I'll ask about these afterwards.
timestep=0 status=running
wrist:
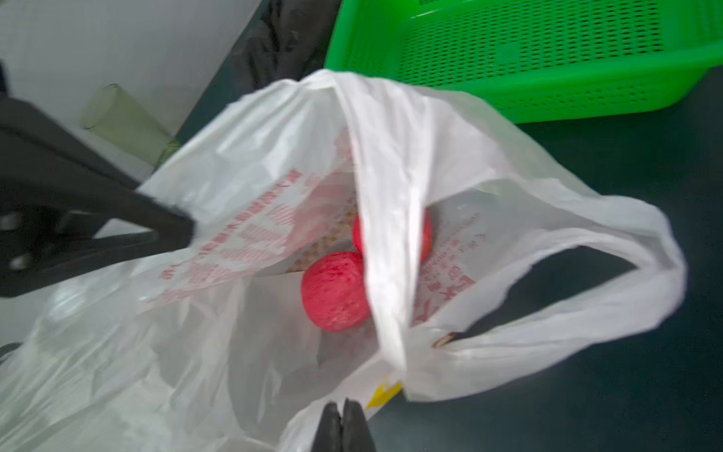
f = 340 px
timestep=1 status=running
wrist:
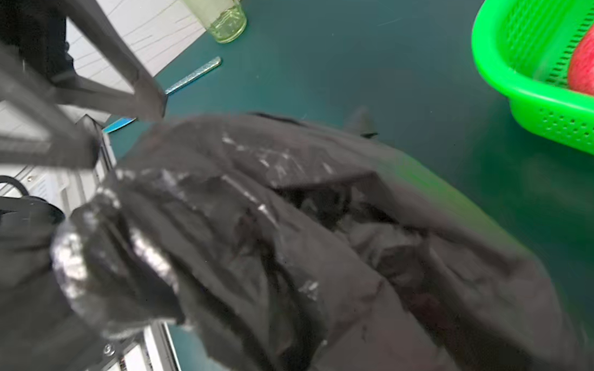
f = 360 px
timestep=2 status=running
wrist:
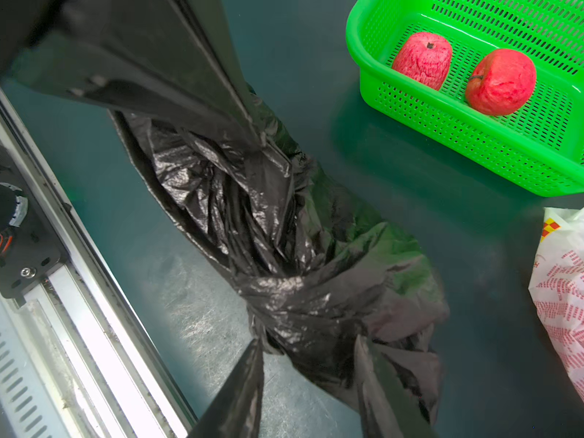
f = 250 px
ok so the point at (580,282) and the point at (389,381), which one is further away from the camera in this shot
The point at (580,282)
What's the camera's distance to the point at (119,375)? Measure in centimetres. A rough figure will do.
Approximately 28cm
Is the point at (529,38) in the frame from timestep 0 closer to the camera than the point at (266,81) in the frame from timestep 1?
Yes
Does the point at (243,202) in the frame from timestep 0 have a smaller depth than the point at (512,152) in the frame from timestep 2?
Yes
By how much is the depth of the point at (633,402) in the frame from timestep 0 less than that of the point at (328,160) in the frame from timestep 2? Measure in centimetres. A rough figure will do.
8cm
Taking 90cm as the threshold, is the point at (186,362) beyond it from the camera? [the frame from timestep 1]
No
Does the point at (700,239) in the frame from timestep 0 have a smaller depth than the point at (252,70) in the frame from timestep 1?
Yes
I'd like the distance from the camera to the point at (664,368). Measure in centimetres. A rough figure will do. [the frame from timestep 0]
Approximately 27cm
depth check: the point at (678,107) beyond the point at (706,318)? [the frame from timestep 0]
Yes
